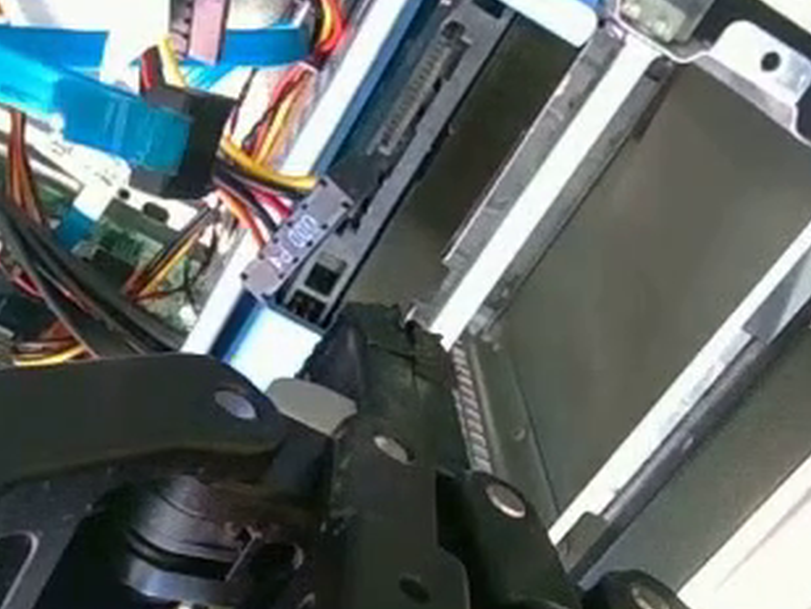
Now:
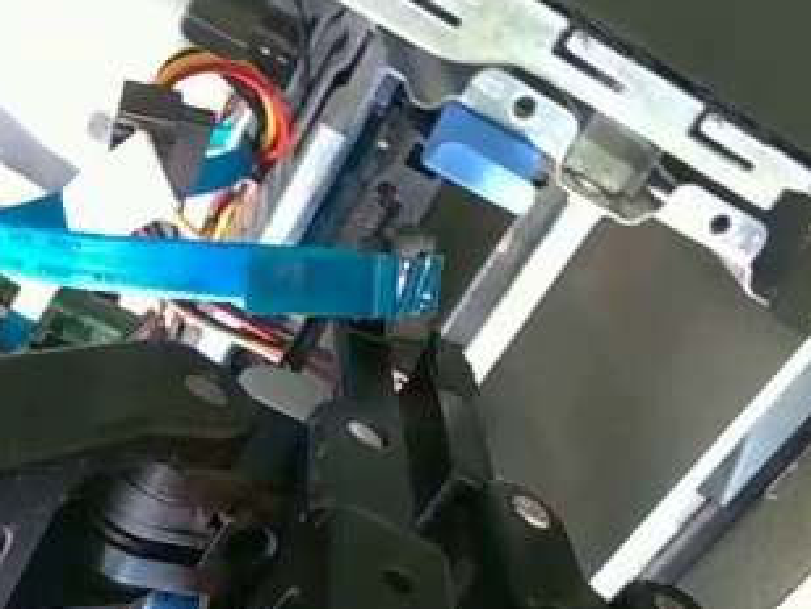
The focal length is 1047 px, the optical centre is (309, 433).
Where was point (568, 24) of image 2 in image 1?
out of view
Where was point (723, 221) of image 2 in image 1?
[773, 59]
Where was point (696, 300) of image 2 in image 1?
[737, 185]
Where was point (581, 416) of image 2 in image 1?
[621, 313]
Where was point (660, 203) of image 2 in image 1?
[713, 41]
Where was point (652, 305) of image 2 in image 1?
[692, 201]
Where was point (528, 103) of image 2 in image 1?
out of view
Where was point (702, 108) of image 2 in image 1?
out of view
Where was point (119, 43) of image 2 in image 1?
out of view
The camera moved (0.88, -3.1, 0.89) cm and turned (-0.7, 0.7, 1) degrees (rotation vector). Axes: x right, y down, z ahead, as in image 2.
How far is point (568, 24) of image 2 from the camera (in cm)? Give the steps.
Same point in image 1: out of view, so can't triangulate
Depth by eye ≈ 13.1 cm
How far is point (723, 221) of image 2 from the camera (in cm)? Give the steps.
Same point in image 1: (773, 59)
Lens distortion: small
With the camera's turn undone = (773, 59) rotated by (0.7, -0.7, -1) degrees = (753, 39)
Shift in y = 39 - 221 = -182 px
Pixels from centre = 39 - 433 = -394 px
Depth = (focal length · move down - pixels from centre · move ahead) / shift = (1047 · (-3.1) - (-394) · 0.89) / (-182) = (-3245.7 - (-350.66)) / (-182) = -2895.04 / (-182) = 15.9 cm
